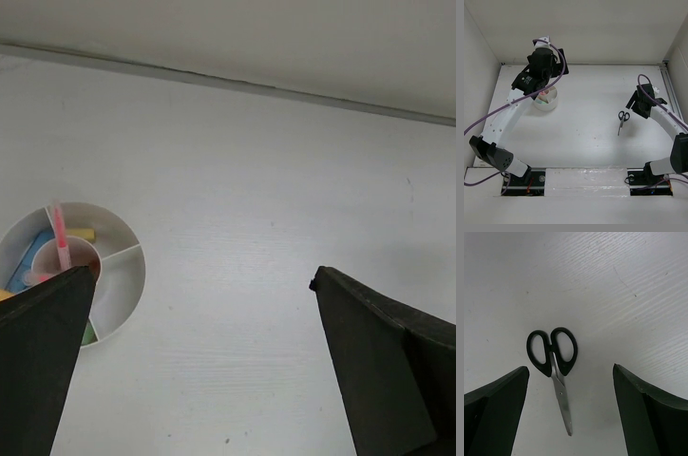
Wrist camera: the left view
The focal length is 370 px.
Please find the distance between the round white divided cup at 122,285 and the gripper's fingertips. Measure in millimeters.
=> 274 mm
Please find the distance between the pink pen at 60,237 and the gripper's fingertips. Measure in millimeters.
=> 235 mm
